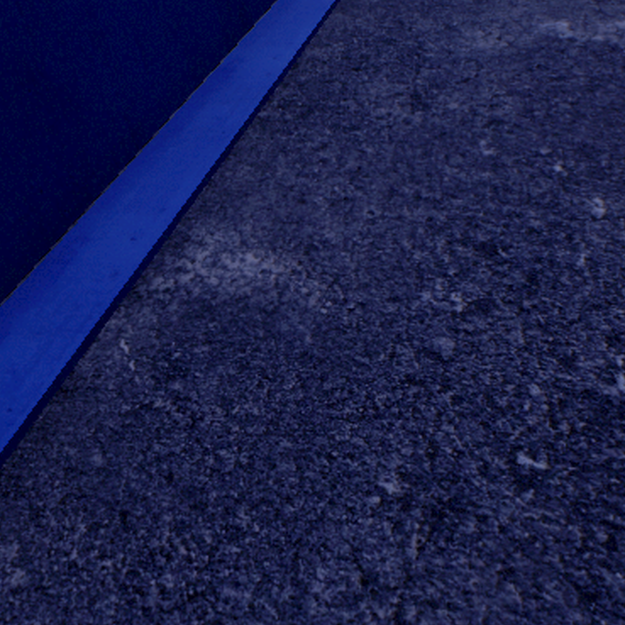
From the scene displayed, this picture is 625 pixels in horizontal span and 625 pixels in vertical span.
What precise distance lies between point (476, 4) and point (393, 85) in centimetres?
136

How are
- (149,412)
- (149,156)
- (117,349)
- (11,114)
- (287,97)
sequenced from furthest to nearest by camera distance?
1. (287,97)
2. (149,156)
3. (11,114)
4. (117,349)
5. (149,412)

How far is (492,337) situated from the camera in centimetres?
197

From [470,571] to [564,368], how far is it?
796mm

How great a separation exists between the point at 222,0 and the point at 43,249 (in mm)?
2343

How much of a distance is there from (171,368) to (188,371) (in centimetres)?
7

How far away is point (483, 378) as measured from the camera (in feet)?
6.04

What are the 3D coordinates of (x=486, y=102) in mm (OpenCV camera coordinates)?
(970, -1148, 3221)

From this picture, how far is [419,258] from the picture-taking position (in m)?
2.33

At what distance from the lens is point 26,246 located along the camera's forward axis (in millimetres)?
2459

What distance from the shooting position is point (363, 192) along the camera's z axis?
8.96 feet

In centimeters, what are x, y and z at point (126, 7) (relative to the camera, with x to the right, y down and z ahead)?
(-97, -154, 298)

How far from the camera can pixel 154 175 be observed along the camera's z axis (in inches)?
118

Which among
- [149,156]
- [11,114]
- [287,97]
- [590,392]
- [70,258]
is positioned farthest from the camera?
[287,97]

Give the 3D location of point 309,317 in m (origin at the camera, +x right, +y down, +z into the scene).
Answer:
(-0.02, 0.03, 2.15)

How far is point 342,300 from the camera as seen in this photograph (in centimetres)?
220

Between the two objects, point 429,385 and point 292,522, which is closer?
point 292,522

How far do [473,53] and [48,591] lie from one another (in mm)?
3756

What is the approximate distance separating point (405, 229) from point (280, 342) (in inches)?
32.6

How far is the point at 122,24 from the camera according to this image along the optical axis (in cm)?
297

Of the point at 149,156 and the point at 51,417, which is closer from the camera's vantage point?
the point at 51,417

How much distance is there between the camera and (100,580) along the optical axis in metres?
1.47

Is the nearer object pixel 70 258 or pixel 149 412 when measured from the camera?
pixel 149 412
